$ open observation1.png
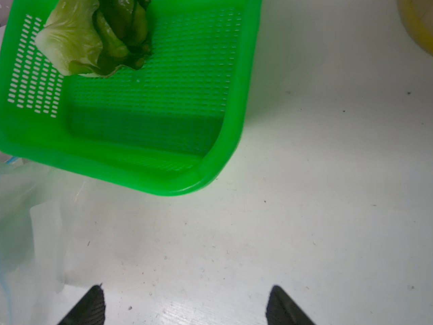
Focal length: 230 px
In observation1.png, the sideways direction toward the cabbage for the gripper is left.
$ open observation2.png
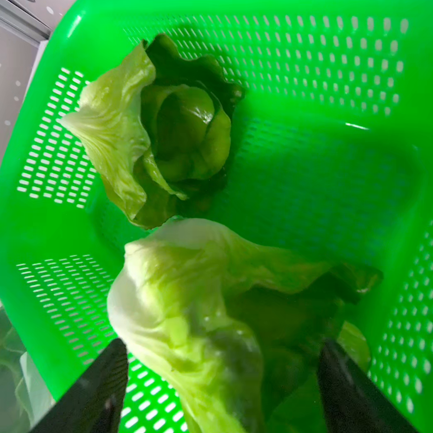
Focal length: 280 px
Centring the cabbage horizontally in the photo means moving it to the right.
